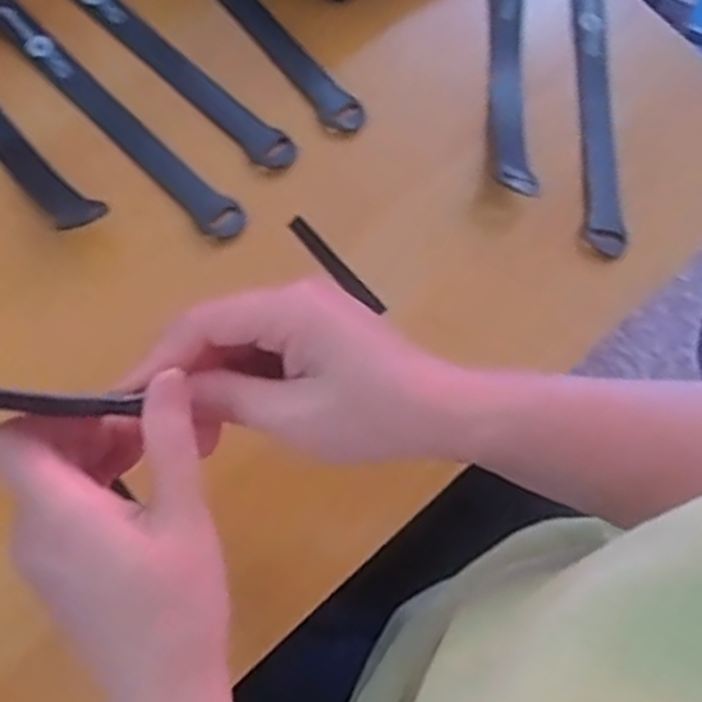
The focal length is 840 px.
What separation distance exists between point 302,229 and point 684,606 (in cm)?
27.8

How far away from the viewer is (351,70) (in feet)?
1.59

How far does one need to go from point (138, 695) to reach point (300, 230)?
256mm

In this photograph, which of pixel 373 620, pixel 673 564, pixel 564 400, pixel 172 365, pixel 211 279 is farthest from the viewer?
pixel 373 620

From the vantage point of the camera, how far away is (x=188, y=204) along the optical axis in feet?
1.47

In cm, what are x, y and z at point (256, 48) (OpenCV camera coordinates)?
(-5.7, -18.0, 48.8)

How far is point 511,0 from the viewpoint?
529 millimetres

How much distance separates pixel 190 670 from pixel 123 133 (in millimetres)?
297

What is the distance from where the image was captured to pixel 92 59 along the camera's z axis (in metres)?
0.46

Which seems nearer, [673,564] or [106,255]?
[673,564]

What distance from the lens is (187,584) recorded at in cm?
28.5

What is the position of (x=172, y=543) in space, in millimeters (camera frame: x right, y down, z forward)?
(-62, 65, 283)

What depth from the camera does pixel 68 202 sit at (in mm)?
422

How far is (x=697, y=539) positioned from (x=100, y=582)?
19.0 centimetres

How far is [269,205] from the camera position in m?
0.46

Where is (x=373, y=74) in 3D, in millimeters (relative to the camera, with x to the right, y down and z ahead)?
(12, -161, 483)

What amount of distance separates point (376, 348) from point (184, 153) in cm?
20.6

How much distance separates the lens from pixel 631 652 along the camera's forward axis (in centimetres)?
24.1

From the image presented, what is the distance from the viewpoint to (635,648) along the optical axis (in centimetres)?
24.1

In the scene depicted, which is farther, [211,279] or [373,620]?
[373,620]

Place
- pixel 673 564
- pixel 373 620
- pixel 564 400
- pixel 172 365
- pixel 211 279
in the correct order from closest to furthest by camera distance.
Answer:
pixel 673 564 → pixel 172 365 → pixel 564 400 → pixel 211 279 → pixel 373 620

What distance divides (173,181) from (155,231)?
0.099 ft

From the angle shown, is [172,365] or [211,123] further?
[211,123]
